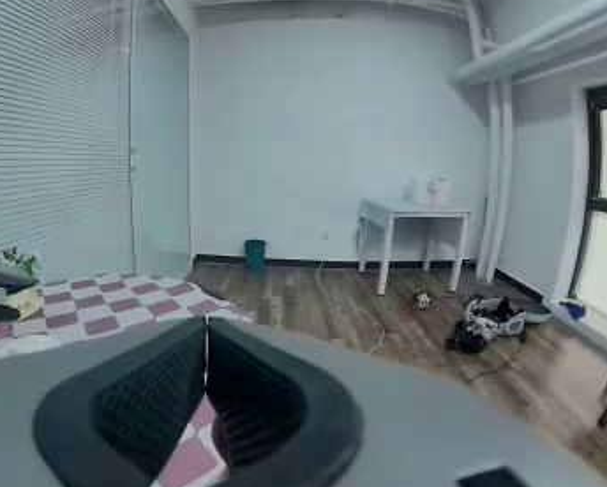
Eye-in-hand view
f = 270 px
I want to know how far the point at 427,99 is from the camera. 268.7 cm
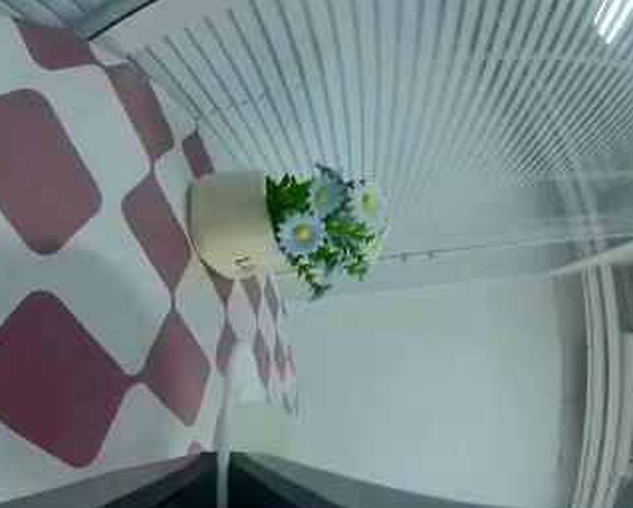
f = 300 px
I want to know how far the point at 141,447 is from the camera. 14.6 cm
